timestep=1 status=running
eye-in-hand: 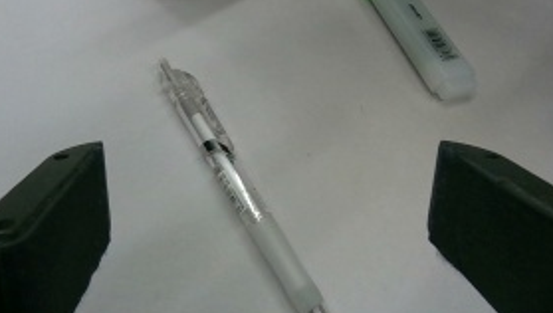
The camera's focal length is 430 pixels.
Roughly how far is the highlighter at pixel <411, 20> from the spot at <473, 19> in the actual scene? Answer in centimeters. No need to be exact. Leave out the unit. 6
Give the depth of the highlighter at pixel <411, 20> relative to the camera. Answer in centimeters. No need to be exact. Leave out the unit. 24
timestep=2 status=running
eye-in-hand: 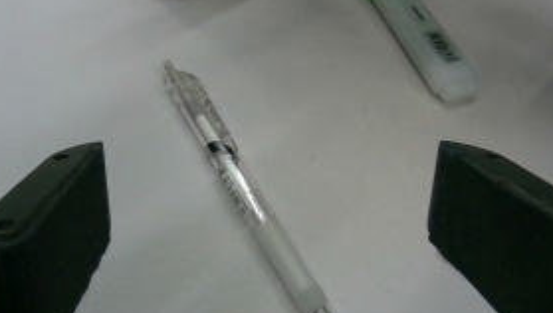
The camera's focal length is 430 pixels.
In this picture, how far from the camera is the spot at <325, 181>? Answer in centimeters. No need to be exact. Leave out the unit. 20
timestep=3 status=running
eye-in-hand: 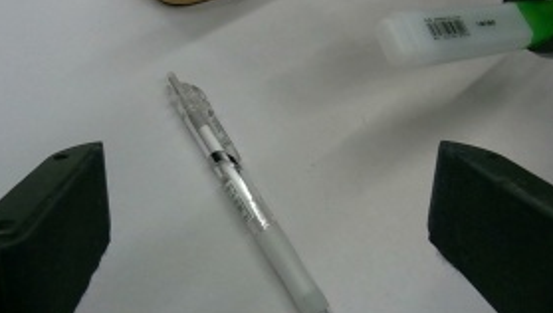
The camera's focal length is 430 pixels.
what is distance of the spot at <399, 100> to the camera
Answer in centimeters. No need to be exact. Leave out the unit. 25
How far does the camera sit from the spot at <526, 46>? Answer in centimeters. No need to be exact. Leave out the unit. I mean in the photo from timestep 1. 28
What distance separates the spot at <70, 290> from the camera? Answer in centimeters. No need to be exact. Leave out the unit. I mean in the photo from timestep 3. 8
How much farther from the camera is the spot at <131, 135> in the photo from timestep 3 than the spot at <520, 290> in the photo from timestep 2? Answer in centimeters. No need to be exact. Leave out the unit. 12
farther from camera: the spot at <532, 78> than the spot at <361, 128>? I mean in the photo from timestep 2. yep
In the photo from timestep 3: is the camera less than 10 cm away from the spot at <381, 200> nope
